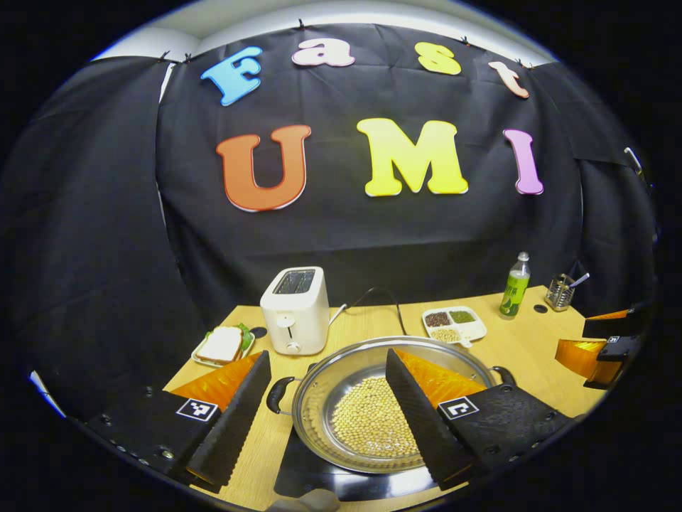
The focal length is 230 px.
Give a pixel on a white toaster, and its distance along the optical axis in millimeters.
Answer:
(295, 311), 414 millimeters

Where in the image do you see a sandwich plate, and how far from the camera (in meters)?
[222,346], 0.425 meters

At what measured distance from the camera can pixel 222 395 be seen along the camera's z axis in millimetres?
75

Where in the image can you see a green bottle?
(516,286)

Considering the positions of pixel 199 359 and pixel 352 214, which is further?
pixel 352 214

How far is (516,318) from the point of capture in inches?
18.76

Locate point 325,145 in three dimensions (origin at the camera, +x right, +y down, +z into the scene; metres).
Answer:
(-0.042, -0.372, 0.600)

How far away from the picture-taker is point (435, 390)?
8.5 cm

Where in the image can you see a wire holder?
(563, 291)

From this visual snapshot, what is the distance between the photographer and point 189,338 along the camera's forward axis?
2.122 ft

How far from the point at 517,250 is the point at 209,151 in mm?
1150

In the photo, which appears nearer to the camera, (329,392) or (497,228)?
(329,392)

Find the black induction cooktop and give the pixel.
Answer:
(320, 480)

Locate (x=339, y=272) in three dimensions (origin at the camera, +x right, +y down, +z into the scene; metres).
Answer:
(-0.003, 0.056, 0.700)

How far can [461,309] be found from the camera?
55.5 cm

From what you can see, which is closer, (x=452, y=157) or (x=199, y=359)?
(x=199, y=359)

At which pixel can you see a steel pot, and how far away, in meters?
(312, 384), 0.264 meters

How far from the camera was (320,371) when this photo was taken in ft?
0.934

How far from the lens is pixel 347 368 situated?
31.3 centimetres

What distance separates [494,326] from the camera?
1.534 ft

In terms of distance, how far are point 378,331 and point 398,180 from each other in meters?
0.490

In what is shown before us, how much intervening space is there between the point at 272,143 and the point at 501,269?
3.039 ft

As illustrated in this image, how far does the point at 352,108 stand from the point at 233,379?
0.764m
